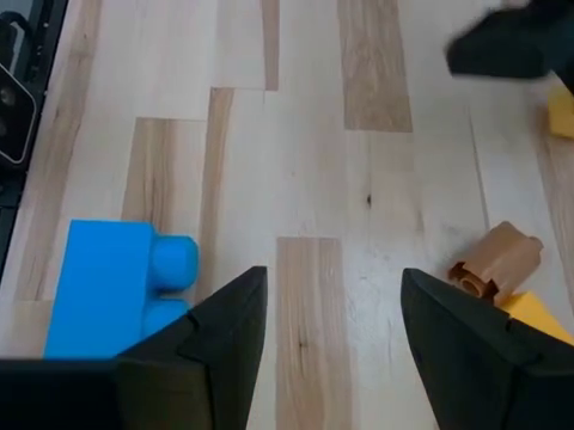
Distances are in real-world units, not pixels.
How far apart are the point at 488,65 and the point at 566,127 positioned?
115 millimetres

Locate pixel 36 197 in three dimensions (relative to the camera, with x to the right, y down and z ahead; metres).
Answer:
(-0.140, -0.010, 0.220)

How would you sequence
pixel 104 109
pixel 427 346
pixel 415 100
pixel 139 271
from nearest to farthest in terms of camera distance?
pixel 427 346
pixel 139 271
pixel 104 109
pixel 415 100

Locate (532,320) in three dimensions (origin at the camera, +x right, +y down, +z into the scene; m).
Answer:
(0.123, 0.053, 0.189)

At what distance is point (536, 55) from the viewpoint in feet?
0.553

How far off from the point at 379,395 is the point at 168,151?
18.3 cm

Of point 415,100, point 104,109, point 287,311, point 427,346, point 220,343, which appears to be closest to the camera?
point 220,343

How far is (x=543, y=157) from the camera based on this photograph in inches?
10.23

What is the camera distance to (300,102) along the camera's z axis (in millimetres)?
256

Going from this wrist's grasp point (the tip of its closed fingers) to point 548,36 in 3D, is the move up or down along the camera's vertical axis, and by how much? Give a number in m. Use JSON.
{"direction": "up", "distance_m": 0.099}

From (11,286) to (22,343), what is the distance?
1.20 inches

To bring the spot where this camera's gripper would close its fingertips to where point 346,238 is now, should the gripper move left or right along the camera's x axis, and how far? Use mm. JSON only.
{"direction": "right", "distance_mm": 21}

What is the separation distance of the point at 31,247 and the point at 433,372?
21.2cm

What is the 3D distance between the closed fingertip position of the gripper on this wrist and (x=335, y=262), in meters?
0.115

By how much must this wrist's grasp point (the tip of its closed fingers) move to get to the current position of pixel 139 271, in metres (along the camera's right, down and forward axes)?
(-0.082, 0.007, 0.071)

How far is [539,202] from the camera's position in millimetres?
248

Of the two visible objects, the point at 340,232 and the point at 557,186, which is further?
the point at 557,186

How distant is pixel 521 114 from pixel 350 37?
134 mm

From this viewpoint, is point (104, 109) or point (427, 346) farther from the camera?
point (104, 109)

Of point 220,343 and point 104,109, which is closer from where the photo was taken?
point 220,343

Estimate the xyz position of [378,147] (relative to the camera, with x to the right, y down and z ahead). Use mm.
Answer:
(60, -44, 250)

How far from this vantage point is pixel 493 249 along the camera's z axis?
0.674ft

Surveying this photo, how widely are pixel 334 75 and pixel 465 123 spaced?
9.7 centimetres

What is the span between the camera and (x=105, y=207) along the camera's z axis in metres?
0.222

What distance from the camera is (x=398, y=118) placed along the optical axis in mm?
259

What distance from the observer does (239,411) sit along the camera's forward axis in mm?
79

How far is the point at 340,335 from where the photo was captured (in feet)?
0.686
